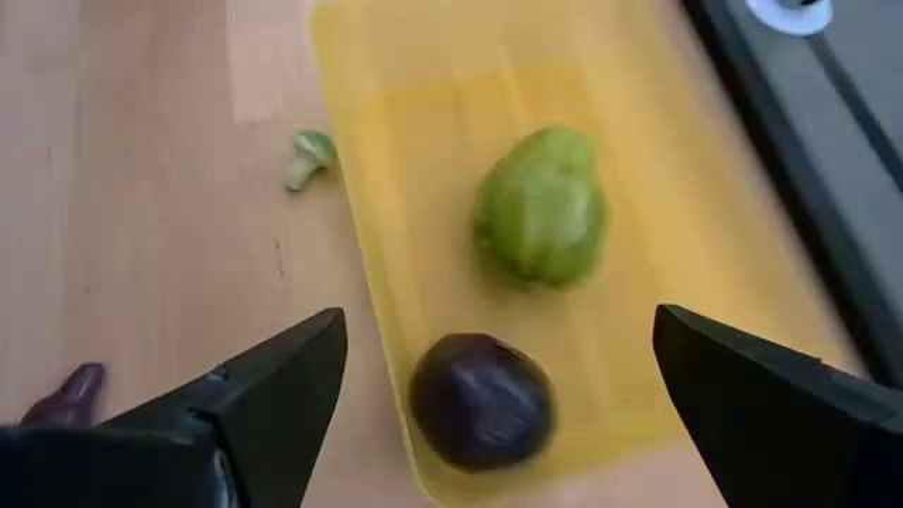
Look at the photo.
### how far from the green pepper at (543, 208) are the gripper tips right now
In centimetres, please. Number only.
13.3

